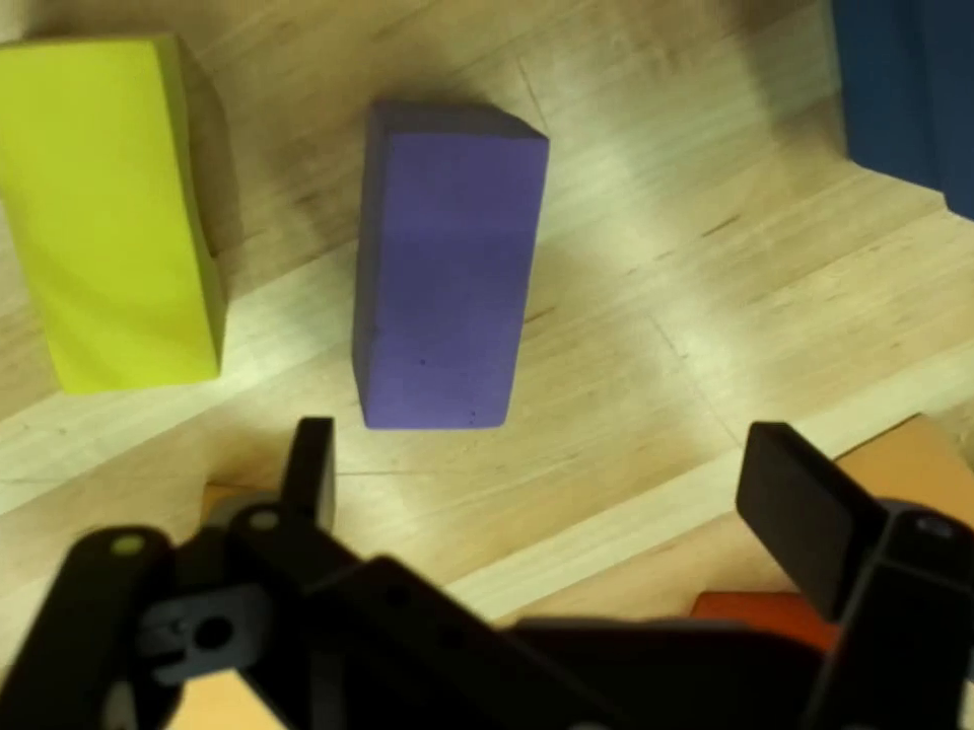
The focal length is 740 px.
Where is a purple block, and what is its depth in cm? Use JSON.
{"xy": [455, 284], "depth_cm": 17.8}
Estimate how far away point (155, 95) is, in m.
0.147
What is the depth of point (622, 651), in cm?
9.0
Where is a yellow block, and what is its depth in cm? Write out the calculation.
Position in the image: (92, 217)
Endpoints: (74, 39), (127, 389)
Size in the image = sqrt((127 - 74)^2 + (389 - 39)^2) = 354 px
Real size: about 7.6 cm
Depth = focal length * real size / size in the image = 740 * 7.6 / 354 = 15.9 cm
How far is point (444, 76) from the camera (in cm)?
19.0
